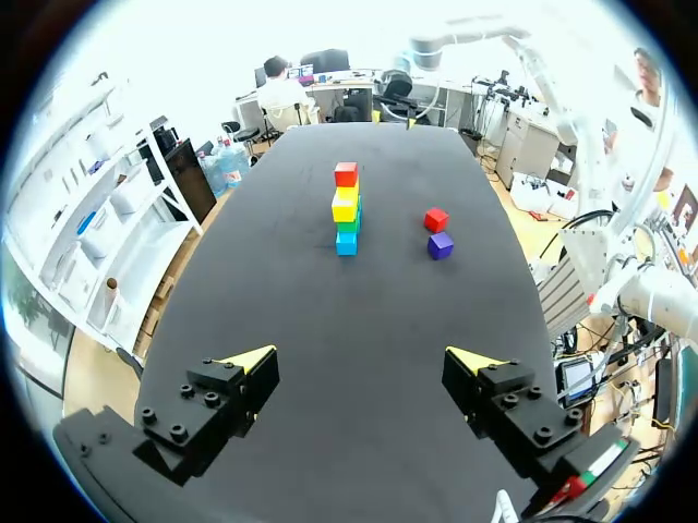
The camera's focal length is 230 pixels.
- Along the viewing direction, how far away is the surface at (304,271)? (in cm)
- Approximately 36.4 centimetres.
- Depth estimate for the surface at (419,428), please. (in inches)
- The depth is 8.5 inches.
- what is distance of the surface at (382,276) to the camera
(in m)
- That's 0.354 metres.
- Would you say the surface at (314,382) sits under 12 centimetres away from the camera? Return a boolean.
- false
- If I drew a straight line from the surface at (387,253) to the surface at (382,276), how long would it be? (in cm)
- About 4.7 centimetres.
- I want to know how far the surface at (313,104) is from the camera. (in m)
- Roughly 1.914 metres from the viewpoint.
